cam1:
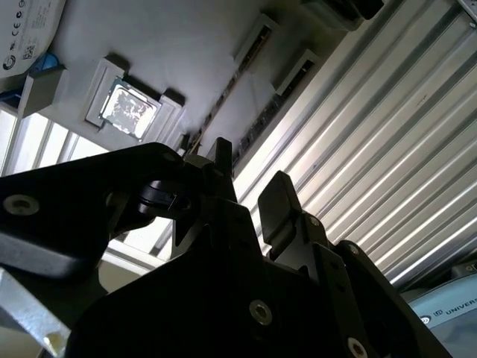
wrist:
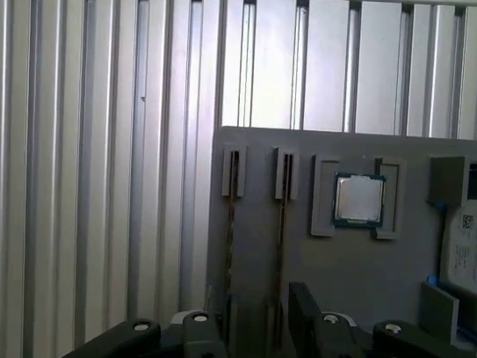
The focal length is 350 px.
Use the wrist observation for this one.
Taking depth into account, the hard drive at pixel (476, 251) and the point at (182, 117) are 217 mm apart.
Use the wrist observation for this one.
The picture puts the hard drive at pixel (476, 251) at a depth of 217 mm.
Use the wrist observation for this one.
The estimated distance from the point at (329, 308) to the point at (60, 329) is 207 mm.
